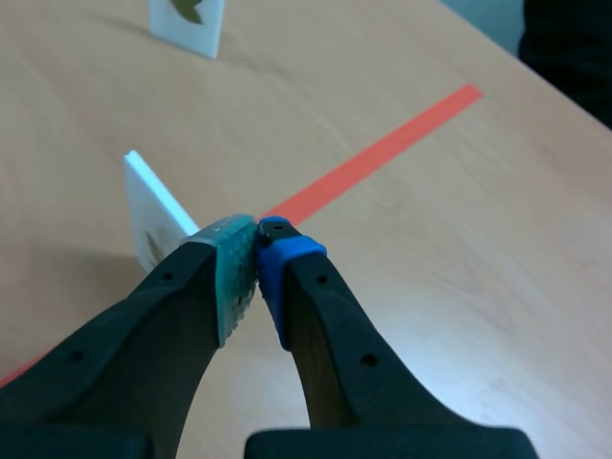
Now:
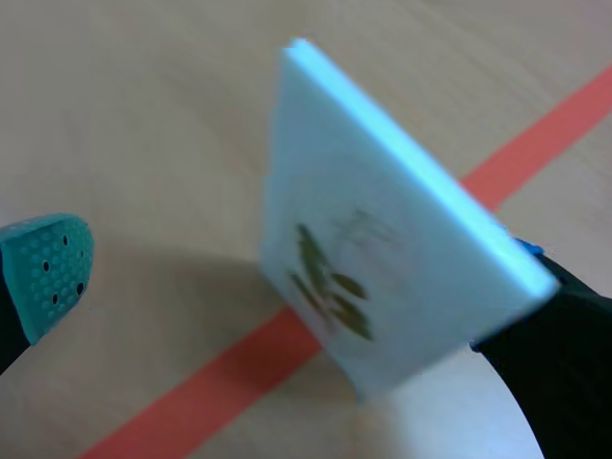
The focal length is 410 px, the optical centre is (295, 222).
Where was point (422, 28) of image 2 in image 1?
[273, 95]
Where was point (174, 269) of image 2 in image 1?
[79, 259]
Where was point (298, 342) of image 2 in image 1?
hidden
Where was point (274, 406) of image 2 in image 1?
hidden
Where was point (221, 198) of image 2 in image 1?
[115, 213]
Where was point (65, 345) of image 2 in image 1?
[1, 307]
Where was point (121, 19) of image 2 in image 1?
[47, 76]
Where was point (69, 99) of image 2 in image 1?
[5, 138]
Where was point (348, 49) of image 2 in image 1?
[217, 109]
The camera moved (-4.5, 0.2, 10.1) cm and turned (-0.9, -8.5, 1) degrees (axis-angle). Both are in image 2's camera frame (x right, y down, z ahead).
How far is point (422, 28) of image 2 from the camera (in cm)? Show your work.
Same point in image 1: (273, 95)
Lens distortion: small
Corrected for the turn = (273, 95) rotated by (0.9, 8.5, -1) degrees = (332, 87)
Shift in x = 332 − 422 = -90 px
Pixels from centre = 332 − 295 = 37 px
Depth = (focal length × move right − pixels from centre × move ahead) ÷ shift = (410 × (-4.5) − 37 × 10.1) ÷ (-90) = (-1845 − 373.7) ÷ (-90) = -2218.7 ÷ (-90) = 24.7 cm
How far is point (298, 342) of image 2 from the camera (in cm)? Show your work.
Same point in image 1: hidden, so can't triangulate
Estimated depth ≈ 14.9 cm
